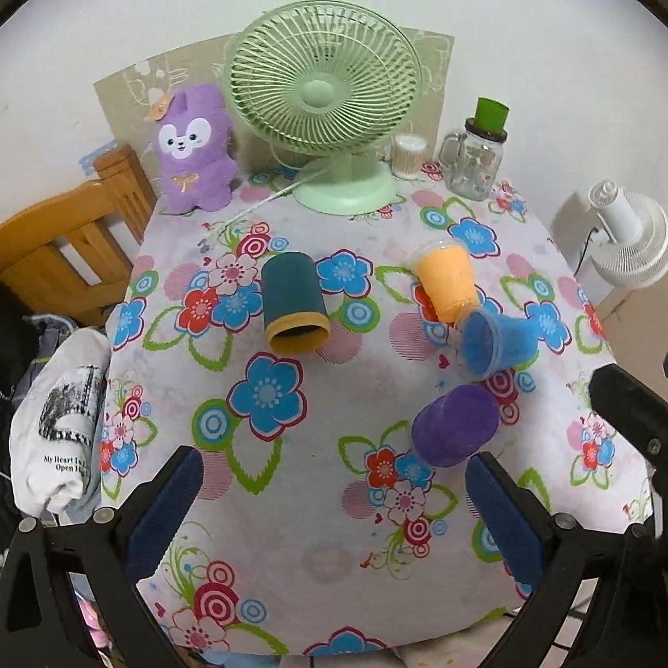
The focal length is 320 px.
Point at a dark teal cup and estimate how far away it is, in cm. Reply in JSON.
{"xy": [292, 310], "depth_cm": 30.6}
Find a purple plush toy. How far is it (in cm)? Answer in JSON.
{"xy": [196, 149], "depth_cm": 37.1}
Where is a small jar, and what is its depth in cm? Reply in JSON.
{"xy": [409, 154], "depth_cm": 44.9}
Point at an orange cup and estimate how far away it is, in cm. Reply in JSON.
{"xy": [448, 283], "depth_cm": 31.9}
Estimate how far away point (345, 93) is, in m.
0.238
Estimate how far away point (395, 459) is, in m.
0.298
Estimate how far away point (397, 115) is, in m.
0.278
